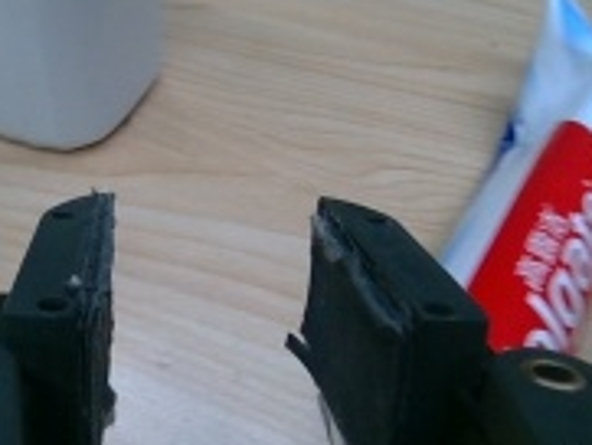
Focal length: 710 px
<question>What's the depth to the point at (230, 443) (cm)? No need to be exact.</question>
<answer>17 cm.</answer>
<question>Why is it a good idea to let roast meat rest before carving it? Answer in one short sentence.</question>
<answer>Resting helps the meat keep more of its juices when it is cut.</answer>
<question>Tell me the distance from the viewpoint to the point located at (551, 217). Use cm. No need to be exact.</question>
<answer>19 cm.</answer>
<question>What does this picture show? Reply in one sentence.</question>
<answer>Two black gripper fingers reach over a light wooden surface, with part of a pale grey object at the top left and a red, white and blue package with white lettering at the right.</answer>
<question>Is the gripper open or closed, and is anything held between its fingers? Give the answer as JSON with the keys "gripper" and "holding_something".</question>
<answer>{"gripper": "open", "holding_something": false}</answer>
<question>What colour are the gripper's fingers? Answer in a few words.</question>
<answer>Black</answer>
<question>Depth estimate for the point at (119, 76), please. Use cm. No need to be exact.</question>
<answer>23 cm.</answer>
<question>Depth of the point at (286, 184) from the viewer (cm)? No need to be exact.</question>
<answer>24 cm.</answer>
